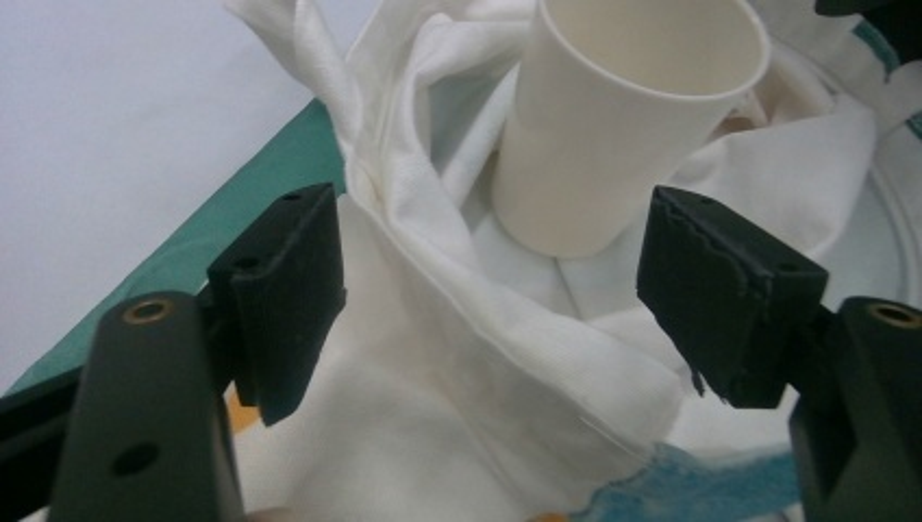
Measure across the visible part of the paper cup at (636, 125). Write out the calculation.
Physical span ≈ 6.4 cm
Opposite edges: (516, 96), (706, 143)
Span in pixels = √((706 - 516)² + (143 - 96)²) = 196 px
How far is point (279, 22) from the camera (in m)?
0.143
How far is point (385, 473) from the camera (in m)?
0.140
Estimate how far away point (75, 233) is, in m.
0.190
